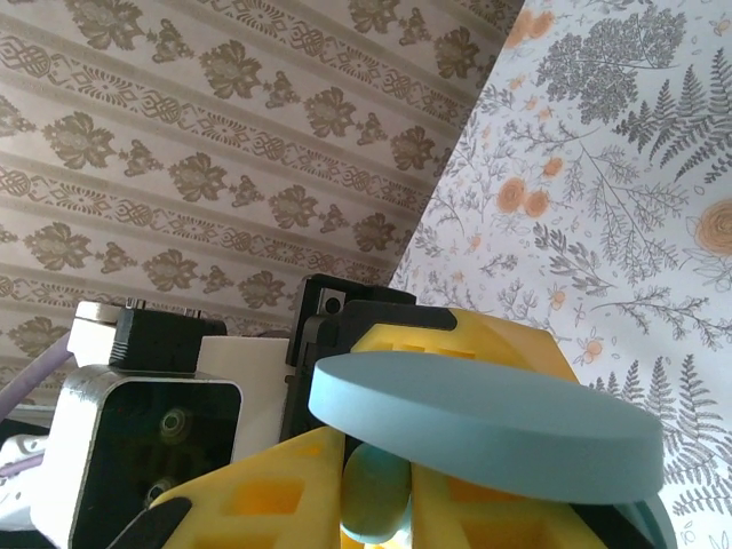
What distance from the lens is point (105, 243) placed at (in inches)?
22.95

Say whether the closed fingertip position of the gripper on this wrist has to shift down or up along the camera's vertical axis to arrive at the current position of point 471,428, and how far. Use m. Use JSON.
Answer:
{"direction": "up", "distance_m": 0.016}

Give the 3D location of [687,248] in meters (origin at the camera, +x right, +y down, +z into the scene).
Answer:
(0.233, -0.019, 0.323)

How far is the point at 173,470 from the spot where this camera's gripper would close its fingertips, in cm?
5.8

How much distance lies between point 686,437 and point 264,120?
21.50 inches

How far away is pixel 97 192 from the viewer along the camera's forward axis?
553 mm

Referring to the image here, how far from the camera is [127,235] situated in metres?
0.588

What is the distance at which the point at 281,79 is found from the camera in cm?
56.4

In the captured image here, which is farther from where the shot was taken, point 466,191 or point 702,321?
point 466,191

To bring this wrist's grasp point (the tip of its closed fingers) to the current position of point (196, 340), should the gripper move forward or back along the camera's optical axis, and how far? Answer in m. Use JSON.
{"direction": "forward", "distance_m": 0.039}

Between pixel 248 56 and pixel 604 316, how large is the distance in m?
0.485

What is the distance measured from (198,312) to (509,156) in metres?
0.483

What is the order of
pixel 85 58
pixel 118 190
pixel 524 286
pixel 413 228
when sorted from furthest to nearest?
pixel 413 228 → pixel 118 190 → pixel 85 58 → pixel 524 286

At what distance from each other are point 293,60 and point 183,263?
31.3 centimetres

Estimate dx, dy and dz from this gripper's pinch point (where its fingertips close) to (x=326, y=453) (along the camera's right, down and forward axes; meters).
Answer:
(-0.009, -0.005, -0.016)

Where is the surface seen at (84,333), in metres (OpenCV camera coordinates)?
(-0.087, 0.018, 0.136)

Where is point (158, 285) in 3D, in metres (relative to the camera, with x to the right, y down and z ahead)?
(-0.300, 0.016, 0.633)

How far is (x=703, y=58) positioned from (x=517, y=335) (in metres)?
0.370

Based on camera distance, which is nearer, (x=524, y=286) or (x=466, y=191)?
(x=524, y=286)

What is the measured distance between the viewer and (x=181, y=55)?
20.28 inches

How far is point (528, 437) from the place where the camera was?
0.174ft

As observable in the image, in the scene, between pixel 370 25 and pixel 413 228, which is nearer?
pixel 370 25

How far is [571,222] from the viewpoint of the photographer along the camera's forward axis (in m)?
0.415

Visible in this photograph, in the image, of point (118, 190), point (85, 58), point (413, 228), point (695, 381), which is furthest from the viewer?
point (413, 228)

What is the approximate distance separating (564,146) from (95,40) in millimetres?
511

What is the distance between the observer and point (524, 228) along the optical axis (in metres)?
0.465

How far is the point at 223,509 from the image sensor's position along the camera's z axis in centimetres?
6.1
